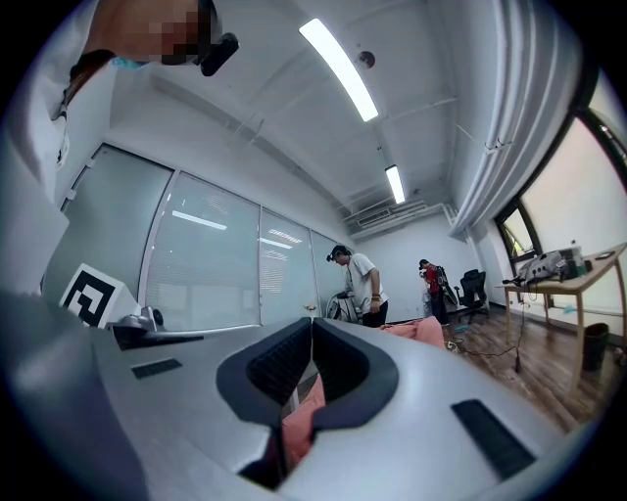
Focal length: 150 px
[INFO] line length the spot at x=292, y=303 to the spot at x=284, y=216 (metres): 1.31
[INFO] viewer distance to the spot at x=284, y=216 (metres): 2.29
[INFO] the spot at x=290, y=178 camera depth (metres): 2.74
[INFO] sensor-to-spot at x=196, y=182 distance (metres): 1.29
[INFO] the spot at x=200, y=227 camera distance (metres): 1.26
